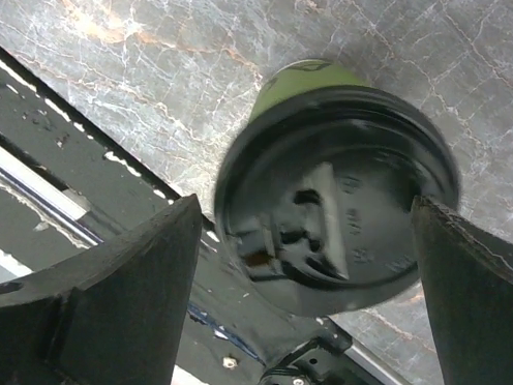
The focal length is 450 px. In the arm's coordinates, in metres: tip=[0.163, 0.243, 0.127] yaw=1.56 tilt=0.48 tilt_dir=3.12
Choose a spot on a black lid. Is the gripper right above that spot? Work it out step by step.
Black lid: pixel (332, 163)
Where the gripper would land: (305, 200)
Offset right in the picture ≈ 0.009 m
Offset up in the picture ≈ 0.014 m
Picture right, in the arm's axes = (cos(yaw), sin(yaw)) = (cos(1.56), sin(1.56)) = (0.011, 1.000)
Picture up, in the arm's axes = (-sin(yaw), cos(yaw)) = (-1.000, 0.011)
Move = offset right * picture right + offset up * picture up = 0.009 * (0.011, 1.000) + 0.014 * (-1.000, 0.011) = (-0.014, 0.009) m
Goal = tip + move = (0.163, 0.243) + (-0.014, 0.009) = (0.149, 0.252) m
Distance to move = sqrt((-0.014)^2 + 0.009^2) = 0.017 m
Lined up (within 0.02 m)? 0.017 < 0.02, so yes
